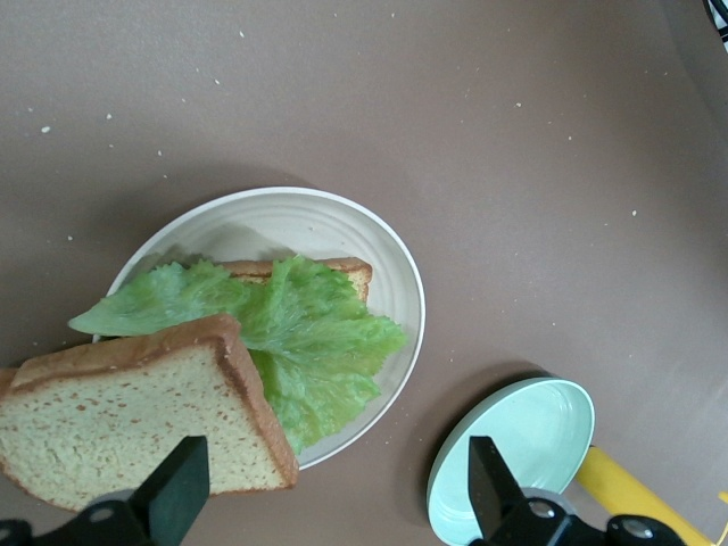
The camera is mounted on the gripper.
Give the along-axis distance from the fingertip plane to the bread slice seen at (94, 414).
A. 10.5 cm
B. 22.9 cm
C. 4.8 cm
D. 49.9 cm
C
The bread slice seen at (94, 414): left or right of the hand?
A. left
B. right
A
